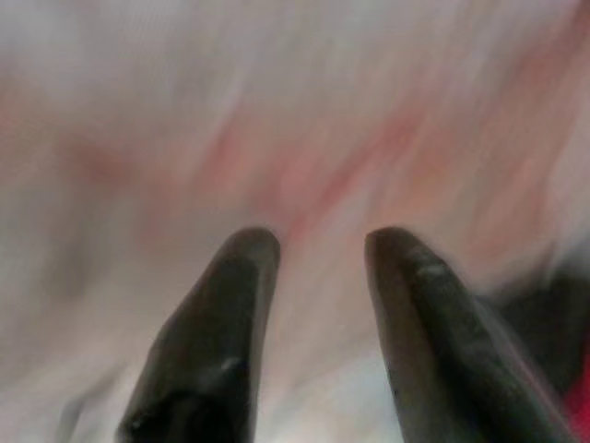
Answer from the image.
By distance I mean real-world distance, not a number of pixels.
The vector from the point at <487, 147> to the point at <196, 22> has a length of 14 centimeters.
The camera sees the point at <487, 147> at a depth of 17 centimeters.
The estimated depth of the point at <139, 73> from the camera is 13 centimeters.
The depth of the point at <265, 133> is 16 centimeters.
